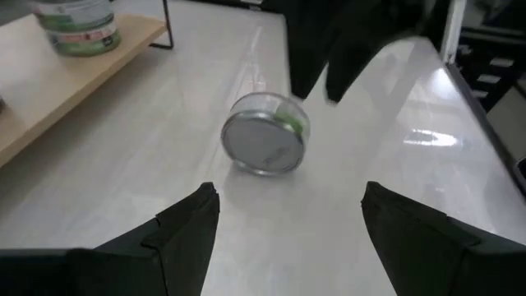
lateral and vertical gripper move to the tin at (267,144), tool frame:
Left by 9 mm / down by 26 mm
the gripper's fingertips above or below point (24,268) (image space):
Above
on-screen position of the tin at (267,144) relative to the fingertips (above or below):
Above
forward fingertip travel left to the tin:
145 mm
